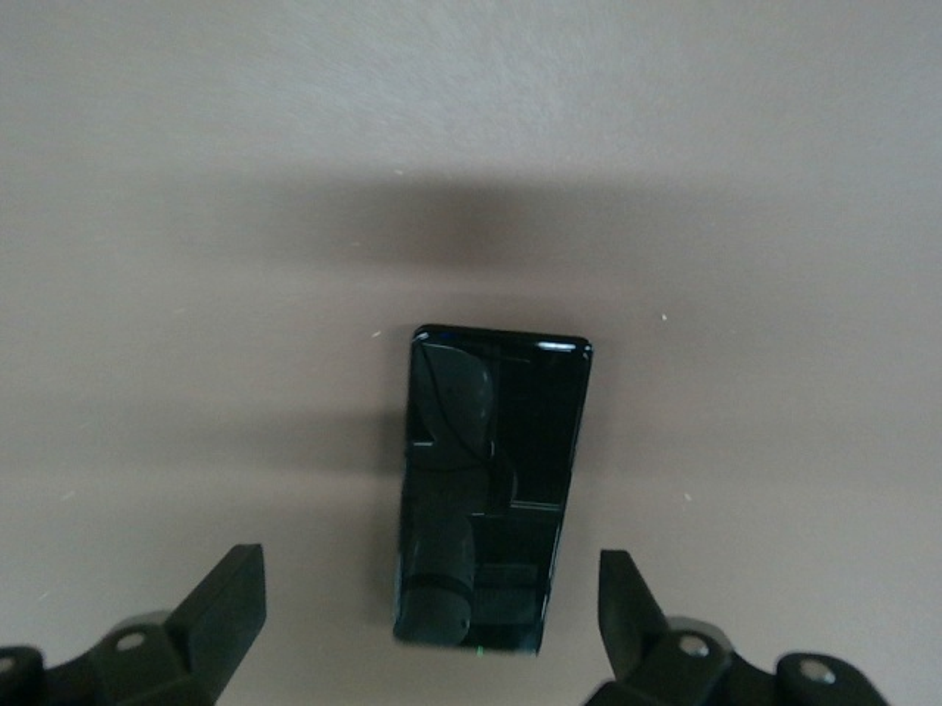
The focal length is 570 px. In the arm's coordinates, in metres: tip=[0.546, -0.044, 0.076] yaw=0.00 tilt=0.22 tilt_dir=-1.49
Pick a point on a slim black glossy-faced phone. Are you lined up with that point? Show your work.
Slim black glossy-faced phone: pixel (495, 396)
Where the gripper would land: (442, 443)
Error right in the picture ≈ 0.021 m
Error up in the picture ≈ 0.021 m
Picture right, in the arm's axes = (cos(yaw), sin(yaw)) = (cos(0.00), sin(0.00)) = (1.000, 0.000)
Picture up, in the arm's axes = (-sin(yaw), cos(yaw)) = (0.000, 1.000)
Move = error right * picture right + error up * picture up = 0.021 * (1.000, 0.000) + 0.021 * (0.000, 1.000) = (0.021, 0.021) m
Goal = tip + move = (0.546, -0.044) + (0.021, 0.021) = (0.567, -0.023) m
Length of the move = sqrt(0.021^2 + 0.021^2) = 0.030 m
Lined up (within 0.02 m)? 0.030 >= 0.02, so no
